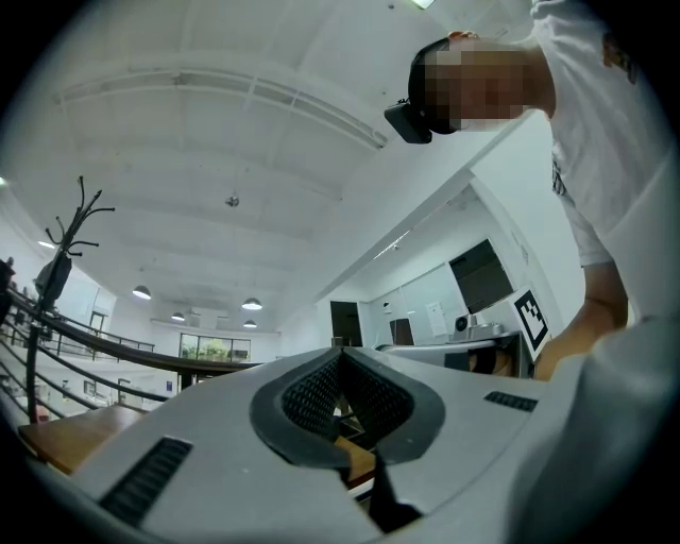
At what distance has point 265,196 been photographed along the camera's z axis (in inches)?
129.93

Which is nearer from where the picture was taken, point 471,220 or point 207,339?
point 471,220

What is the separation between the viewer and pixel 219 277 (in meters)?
5.61

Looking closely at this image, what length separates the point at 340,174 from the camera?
3140 mm

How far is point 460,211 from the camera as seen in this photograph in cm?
341.8

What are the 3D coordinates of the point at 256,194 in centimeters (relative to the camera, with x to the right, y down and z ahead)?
(-195.2, -179.0, 323.8)

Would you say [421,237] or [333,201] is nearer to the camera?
[333,201]

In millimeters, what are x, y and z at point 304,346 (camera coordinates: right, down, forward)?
(-1359, 2758, 5519)

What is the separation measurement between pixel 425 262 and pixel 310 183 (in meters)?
3.59

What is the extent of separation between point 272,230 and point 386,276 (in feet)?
12.69

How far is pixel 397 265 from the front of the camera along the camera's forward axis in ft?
16.24

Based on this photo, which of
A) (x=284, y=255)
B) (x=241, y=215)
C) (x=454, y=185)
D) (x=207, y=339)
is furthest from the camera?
(x=207, y=339)

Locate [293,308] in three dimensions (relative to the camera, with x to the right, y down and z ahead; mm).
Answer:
(-1828, 1403, 5951)

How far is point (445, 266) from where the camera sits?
12.141ft

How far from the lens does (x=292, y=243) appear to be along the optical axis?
491.3 centimetres

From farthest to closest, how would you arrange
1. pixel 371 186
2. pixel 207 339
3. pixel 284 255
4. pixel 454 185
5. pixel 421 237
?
1. pixel 207 339
2. pixel 284 255
3. pixel 421 237
4. pixel 371 186
5. pixel 454 185

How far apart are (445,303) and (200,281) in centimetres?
886.0

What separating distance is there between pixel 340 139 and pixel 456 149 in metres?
2.00

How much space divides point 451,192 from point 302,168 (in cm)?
273.5

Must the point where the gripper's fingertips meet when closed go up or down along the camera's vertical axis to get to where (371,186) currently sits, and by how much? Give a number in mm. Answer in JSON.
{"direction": "up", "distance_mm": 1613}

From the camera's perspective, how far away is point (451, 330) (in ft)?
10.92

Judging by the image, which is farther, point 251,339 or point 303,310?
point 251,339

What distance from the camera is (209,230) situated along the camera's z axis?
3747 millimetres

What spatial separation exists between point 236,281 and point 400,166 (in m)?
6.90

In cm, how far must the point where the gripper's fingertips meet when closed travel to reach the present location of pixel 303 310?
614.6

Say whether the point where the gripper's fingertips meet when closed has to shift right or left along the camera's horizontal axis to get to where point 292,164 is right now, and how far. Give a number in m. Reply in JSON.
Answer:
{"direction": "left", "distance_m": 0.975}

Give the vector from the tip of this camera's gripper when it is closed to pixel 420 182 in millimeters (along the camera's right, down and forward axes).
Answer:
(1027, -1238, 1705)
